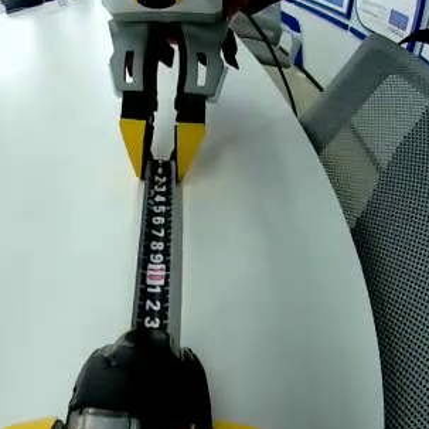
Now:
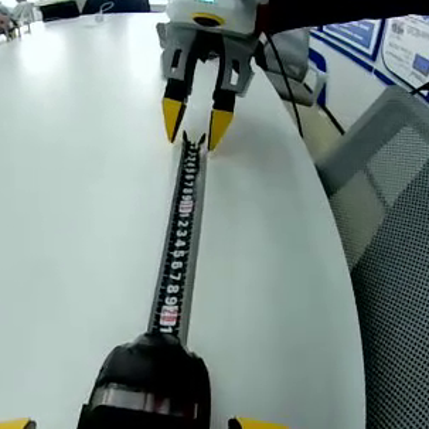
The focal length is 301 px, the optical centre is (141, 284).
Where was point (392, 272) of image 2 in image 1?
[396, 233]
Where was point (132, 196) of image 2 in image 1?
[105, 178]
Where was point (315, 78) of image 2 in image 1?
[290, 40]
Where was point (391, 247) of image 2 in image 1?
[390, 203]
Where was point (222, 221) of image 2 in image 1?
[206, 194]
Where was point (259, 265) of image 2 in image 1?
[251, 238]
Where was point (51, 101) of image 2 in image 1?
[16, 91]
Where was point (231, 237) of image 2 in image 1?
[217, 210]
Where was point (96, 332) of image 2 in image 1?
[78, 332]
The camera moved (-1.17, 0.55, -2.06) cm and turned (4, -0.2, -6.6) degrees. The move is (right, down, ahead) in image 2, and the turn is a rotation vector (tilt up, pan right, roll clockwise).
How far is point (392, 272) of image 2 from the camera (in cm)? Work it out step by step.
Same point in image 1: (396, 233)
Lens distortion: too large to triangulate
Depth by eye ≈ 20.7 cm
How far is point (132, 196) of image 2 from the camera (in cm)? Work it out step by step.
Same point in image 1: (105, 178)
Lens distortion: too large to triangulate
Depth by eye ≈ 26.9 cm
